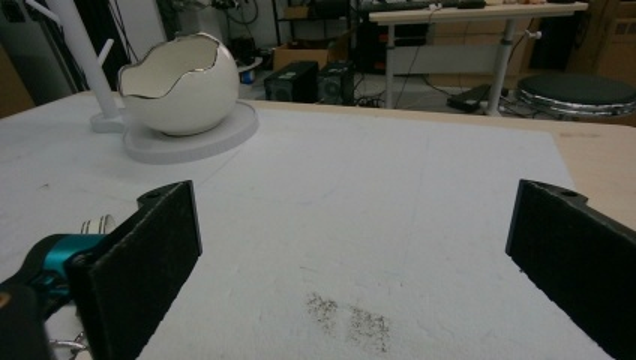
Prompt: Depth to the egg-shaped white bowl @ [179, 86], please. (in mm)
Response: Maybe 331 millimetres.

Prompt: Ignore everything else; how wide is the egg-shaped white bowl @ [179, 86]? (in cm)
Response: Best guess: 12.5 centimetres.

